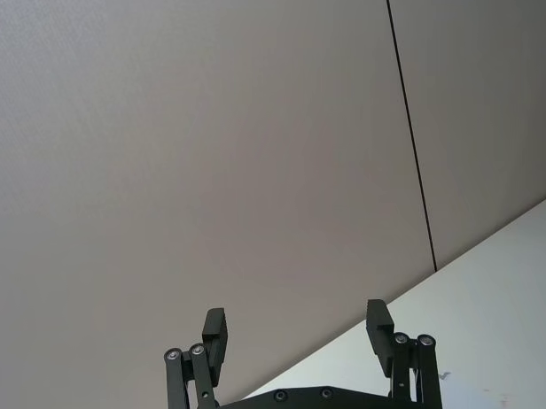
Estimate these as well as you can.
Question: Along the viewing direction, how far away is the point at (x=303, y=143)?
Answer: 42 cm

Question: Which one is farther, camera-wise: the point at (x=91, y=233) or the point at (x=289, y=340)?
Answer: The point at (x=289, y=340)

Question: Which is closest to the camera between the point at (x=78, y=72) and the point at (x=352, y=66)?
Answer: The point at (x=78, y=72)

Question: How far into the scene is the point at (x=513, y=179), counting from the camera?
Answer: 63 cm

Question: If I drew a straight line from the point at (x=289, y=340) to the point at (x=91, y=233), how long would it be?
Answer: 27 cm

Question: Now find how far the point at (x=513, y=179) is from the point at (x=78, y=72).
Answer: 70 cm

